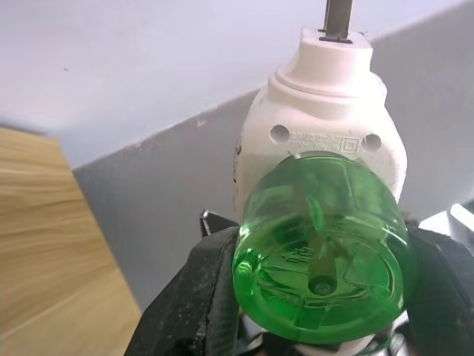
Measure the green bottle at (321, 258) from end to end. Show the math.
True size: about 4.5 cm
Edge pixels: (313, 155), (329, 343)
Apparent size = sqrt((329 - 313)^2 + (343 - 155)^2) = 189 px
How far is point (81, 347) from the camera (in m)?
0.34
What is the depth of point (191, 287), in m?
0.07
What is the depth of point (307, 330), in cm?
8.5
